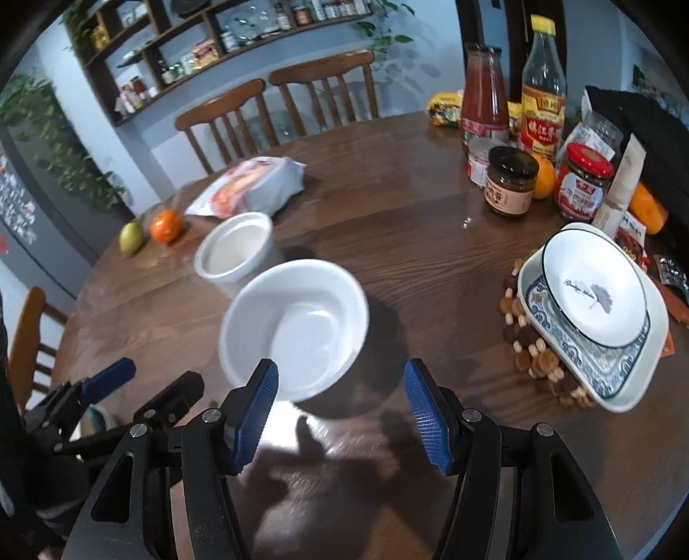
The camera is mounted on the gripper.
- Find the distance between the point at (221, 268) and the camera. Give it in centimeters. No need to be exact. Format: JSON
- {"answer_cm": 25}
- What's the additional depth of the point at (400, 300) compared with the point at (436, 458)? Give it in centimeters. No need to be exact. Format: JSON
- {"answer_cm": 16}
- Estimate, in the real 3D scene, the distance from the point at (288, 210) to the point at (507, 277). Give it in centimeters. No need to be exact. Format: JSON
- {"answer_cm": 28}
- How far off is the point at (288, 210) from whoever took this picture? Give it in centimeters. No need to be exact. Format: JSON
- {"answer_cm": 35}
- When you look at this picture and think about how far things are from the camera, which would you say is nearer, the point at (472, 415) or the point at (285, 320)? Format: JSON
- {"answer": "point at (472, 415)"}
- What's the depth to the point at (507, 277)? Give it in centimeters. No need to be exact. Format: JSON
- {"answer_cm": 21}
